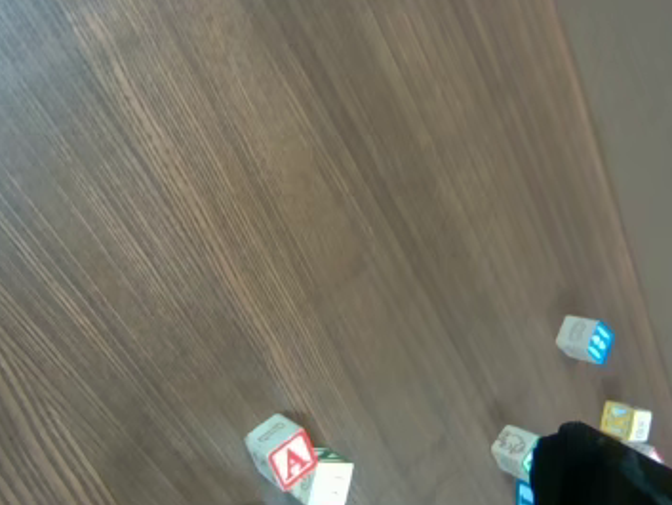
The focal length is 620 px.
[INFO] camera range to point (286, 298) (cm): 40.2
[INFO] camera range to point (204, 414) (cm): 37.4
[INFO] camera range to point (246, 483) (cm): 39.7
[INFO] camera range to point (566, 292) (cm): 58.0
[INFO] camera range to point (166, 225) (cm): 34.7
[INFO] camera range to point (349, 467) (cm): 40.8
